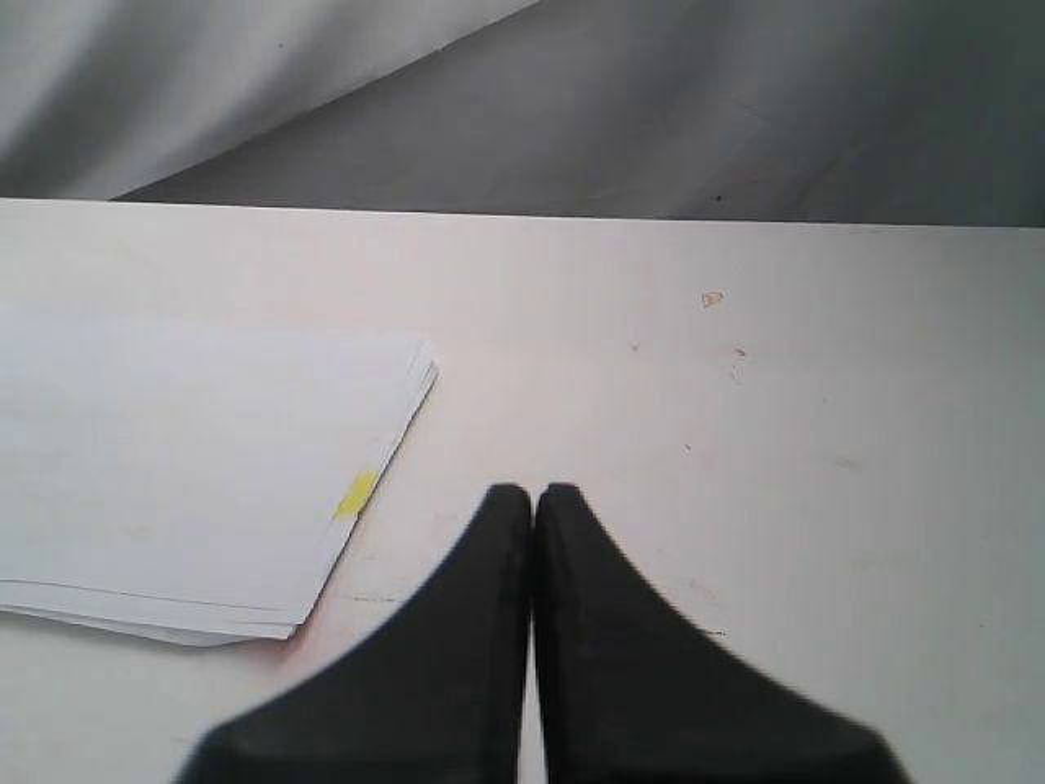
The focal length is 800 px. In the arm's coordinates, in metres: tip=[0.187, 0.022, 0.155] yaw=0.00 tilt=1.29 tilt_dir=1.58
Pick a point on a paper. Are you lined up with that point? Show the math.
Paper: pixel (182, 459)
Spot straight below the gripper: below the picture
Gap right in the picture: about -0.174 m
Gap up in the picture: about 0.224 m
Picture right, in the arm's axes = (cos(yaw), sin(yaw)) = (cos(0.00), sin(0.00)) = (1.000, 0.000)
Picture up, in the arm's axes = (-sin(yaw), cos(yaw)) = (0.000, 1.000)
Move = gap right * picture right + gap up * picture up = -0.174 * (1.000, 0.000) + 0.224 * (0.000, 1.000) = (-0.174, 0.224) m
Target = tip + move = (0.187, 0.022) + (-0.174, 0.224) = (0.013, 0.246) m
Distance to move = sqrt((-0.174)^2 + 0.224^2) = 0.284 m
Lined up (within 0.02 m)? 0.284 >= 0.02, so no
